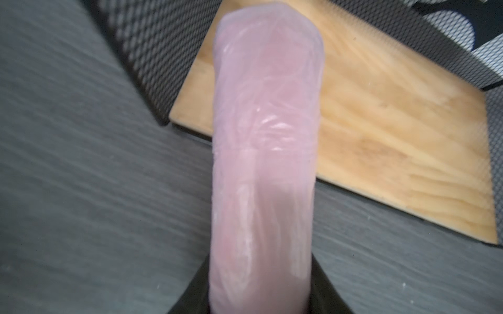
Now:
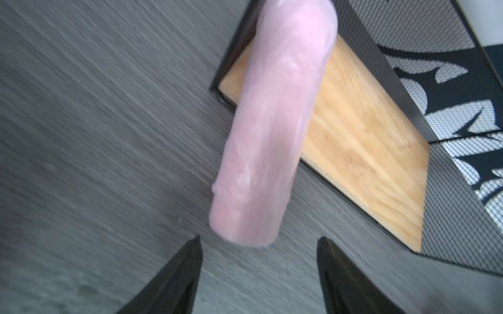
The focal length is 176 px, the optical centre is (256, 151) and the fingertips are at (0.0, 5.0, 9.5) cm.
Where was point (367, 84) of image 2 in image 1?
[371, 44]
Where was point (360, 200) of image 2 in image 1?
[391, 200]
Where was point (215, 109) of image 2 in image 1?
[176, 145]
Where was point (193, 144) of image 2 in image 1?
[158, 194]
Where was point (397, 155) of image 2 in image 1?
[433, 122]
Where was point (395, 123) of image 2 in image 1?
[423, 81]
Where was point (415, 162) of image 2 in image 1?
[463, 122]
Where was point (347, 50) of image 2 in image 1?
[335, 9]
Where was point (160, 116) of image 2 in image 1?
[114, 176]
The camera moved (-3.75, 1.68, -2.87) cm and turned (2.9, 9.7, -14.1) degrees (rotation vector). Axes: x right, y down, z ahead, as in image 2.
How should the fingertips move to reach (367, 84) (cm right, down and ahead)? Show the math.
Same point in image 1: (371, 44)
Lens distortion: small
Without the rotation = (371, 44) rotated by (-2.9, -9.7, 14.1) degrees = (349, 89)
Shift in x = 349 - 367 = -18 px
Pixels from centre = 349 - 256 = 93 px
Depth = (focal length * move right - pixels from centre * move ahead) / shift = (176 * (-3.75) - 93 * (-2.87)) / (-18) = (-660 - (-266.91)) / (-18) = -393.09 / (-18) = 21.8 cm
Right of the camera ≈ 13.7 cm
Down from the camera ≈ -7.8 cm
Offset = (right, down, depth) - fingertips = (13.7, -7.8, 21.8) - (0.0, 5.0, 9.5) = (13.7, -12.8, 12.3) cm
Would the fingertips close on that exact spot? no
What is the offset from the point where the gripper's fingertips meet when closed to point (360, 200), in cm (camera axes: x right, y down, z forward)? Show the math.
Same point in image 1: (391, 200)
Lens distortion: small
Without the rotation = (391, 200) rotated by (-2.9, -9.7, 14.1) degrees = (336, 230)
Shift in y = 230 - 200 = 30 px
Pixels from centre = 230 - 151 = 79 px
Depth = (focal length * move down - pixels from centre * move ahead) / shift = (176 * 1.68 - 79 * (-2.87)) / 30 = (295.68 - (-226.73)) / 30 = 522.41 / 30 = 17.4 cm
Right of the camera ≈ 10.3 cm
Down from the camera ≈ 4.6 cm
Offset = (right, down, depth) - fingertips = (10.3, 4.6, 17.4) - (0.0, 5.0, 9.5) = (10.3, -0.4, 7.9) cm
Would the fingertips close on that exact spot? no
